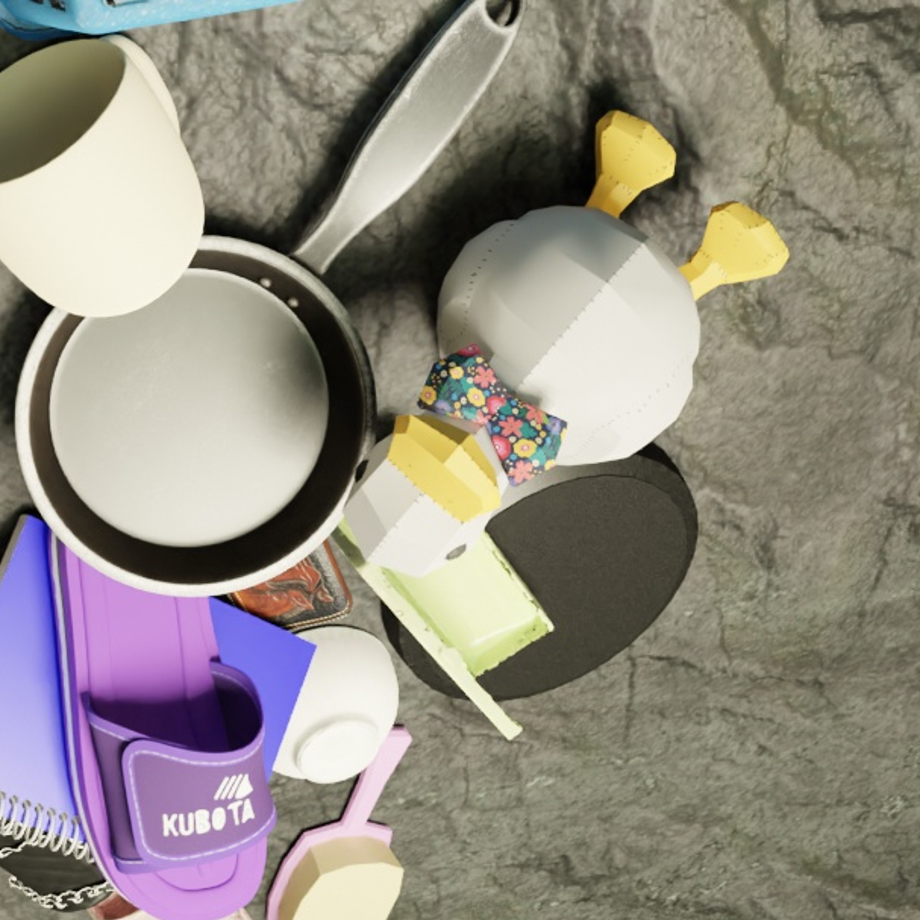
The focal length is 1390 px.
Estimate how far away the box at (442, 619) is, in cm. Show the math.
Edges: (339, 523), (521, 732)
True size: about 16.7 cm
Size in pixels = sqrt((521 - 339)^2 + (732 - 523)^2) = 277 px
Distance = focal length * true size / size in pixels = 1390 * 16.7 / 277 = 83.8 cm
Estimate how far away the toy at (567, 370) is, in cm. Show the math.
Edges: (673, 149), (352, 544)
True size: about 26.4 cm
Size in pixels = sqrt((673 - 352)^2 + (544 - 149)^2) = 509 px
Distance = focal length * true size / size in pixels = 1390 * 26.4 / 509 = 72.1 cm
